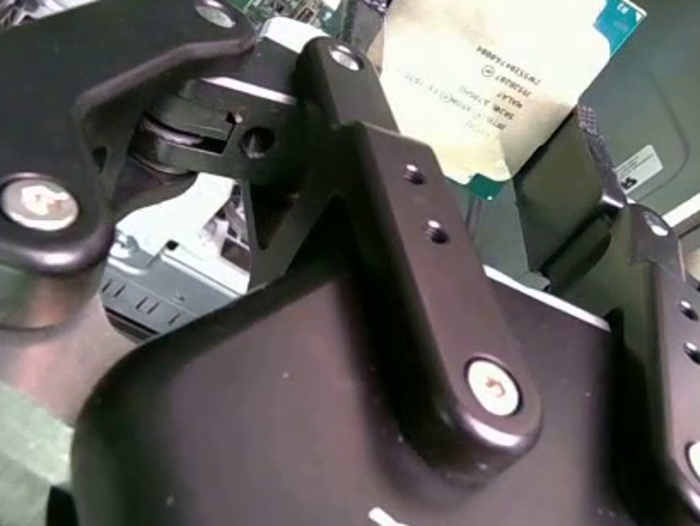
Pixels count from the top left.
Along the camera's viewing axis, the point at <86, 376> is 64 mm out.
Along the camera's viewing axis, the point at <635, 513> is 64 mm out.
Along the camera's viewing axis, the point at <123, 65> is 81 mm out.
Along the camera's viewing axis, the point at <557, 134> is 130 mm out.
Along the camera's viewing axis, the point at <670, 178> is 229 mm out.
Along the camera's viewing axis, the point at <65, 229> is 61 mm out.
